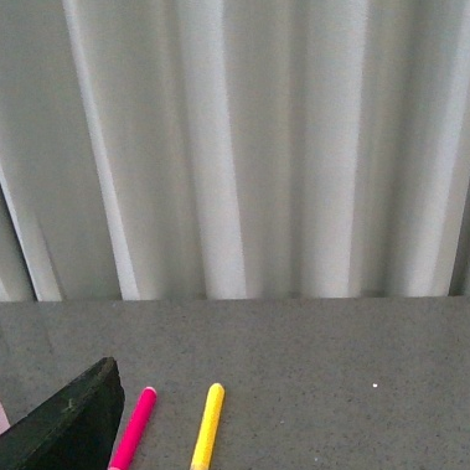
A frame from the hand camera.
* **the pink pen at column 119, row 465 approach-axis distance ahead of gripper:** 20 cm
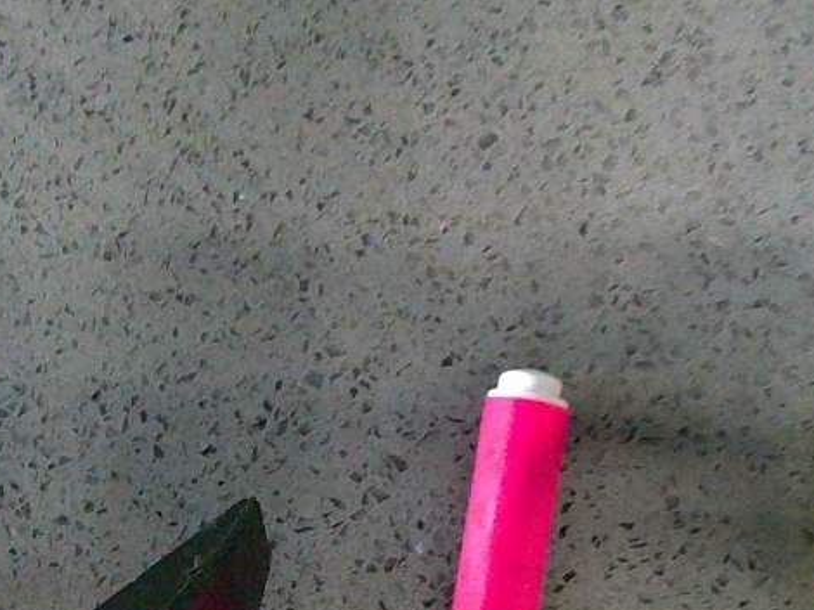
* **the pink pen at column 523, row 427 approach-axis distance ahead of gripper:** 2 cm
